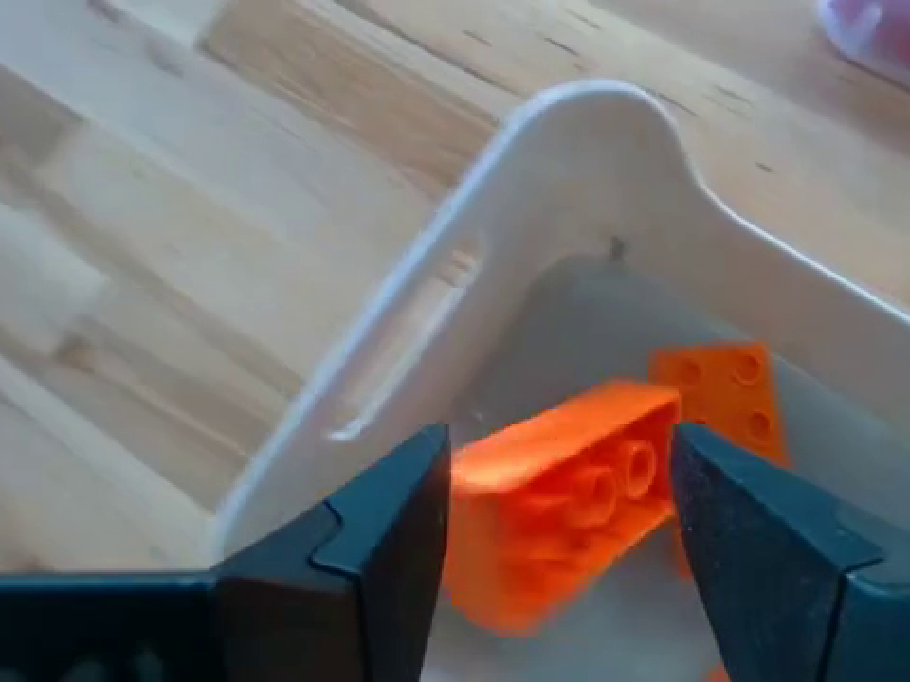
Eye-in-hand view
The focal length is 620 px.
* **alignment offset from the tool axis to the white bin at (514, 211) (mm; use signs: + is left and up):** (10, 33)
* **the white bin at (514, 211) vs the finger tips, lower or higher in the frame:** higher
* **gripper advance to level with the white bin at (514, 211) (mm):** 59
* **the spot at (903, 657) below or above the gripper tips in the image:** below
